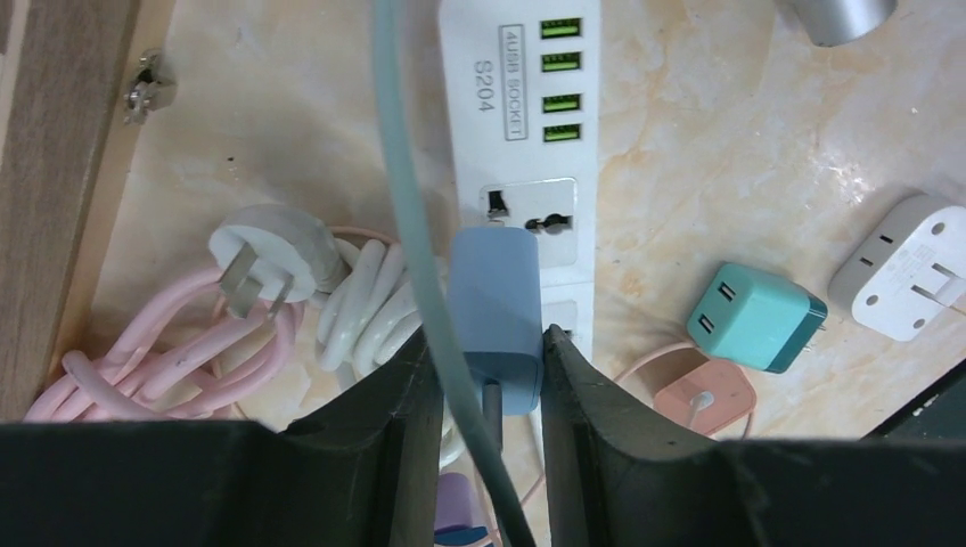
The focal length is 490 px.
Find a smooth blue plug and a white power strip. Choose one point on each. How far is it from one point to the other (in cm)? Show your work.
Smooth blue plug: pixel (494, 267), depth ≈ 13.7 cm
White power strip: pixel (521, 46), depth ≈ 14.8 cm
Offset in the image plane ≈ 6.7 cm
Depth offset = 14.8 - 13.7 = 1.1 cm
Straight-line distance = sqrt(offset in the image plane^2 + depth offset^2) = sqrt(6.7^2 + 1.1^2) = 6.8 cm
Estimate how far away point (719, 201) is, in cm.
21.5
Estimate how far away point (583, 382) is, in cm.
9.7
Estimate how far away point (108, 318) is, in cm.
20.4
